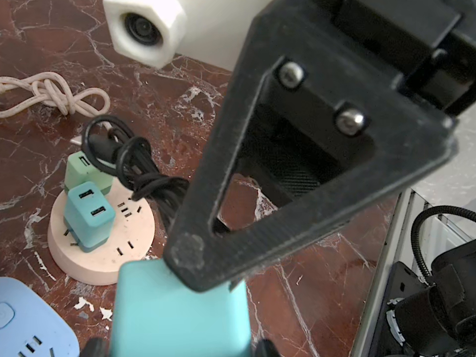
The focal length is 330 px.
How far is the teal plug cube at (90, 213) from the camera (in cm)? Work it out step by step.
True span ≈ 4.2 cm
Edges: (68, 228), (108, 202)
Span in the image = √((108 - 68)² + (228 - 202)²) = 48 px
Distance = focal length · true span / span in the image = 330 · 4.2 / 48 = 28.9 cm
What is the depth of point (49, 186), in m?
0.36
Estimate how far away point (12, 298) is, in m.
0.26
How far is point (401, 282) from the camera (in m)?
0.46
